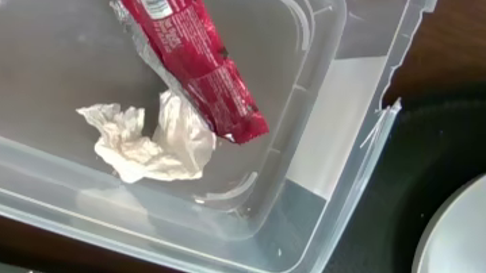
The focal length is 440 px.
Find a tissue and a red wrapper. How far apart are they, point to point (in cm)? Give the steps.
Tissue: at (152, 143), depth ≈ 26.9 cm
Red wrapper: at (183, 45), depth ≈ 26.7 cm
Difference across the image ≈ 6.3 cm
Depth difference = 26.9 − 26.7 = 0.2 cm
Distance = √(difference across the image² + depth difference²) = √(6.3² + 0.2²) = 6.3 cm
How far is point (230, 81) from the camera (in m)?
0.27
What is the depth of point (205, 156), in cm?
27.1
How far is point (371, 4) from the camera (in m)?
0.26
